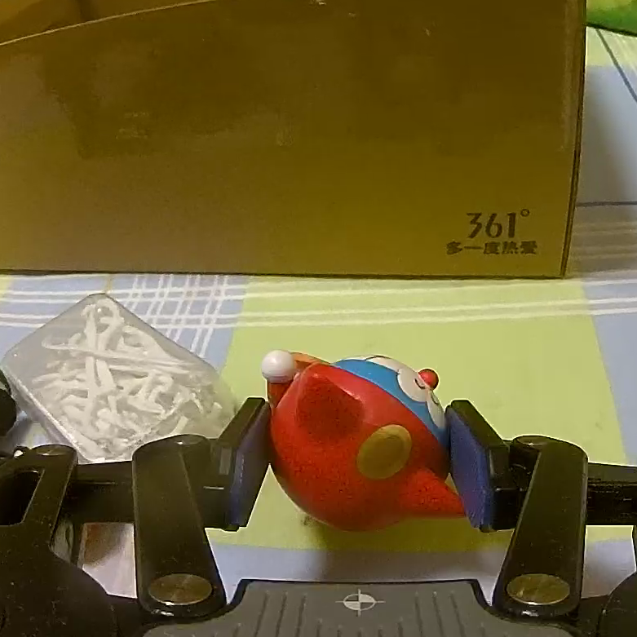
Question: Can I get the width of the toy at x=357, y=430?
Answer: 0.036 m

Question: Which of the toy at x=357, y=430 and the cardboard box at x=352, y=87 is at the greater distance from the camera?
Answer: the cardboard box

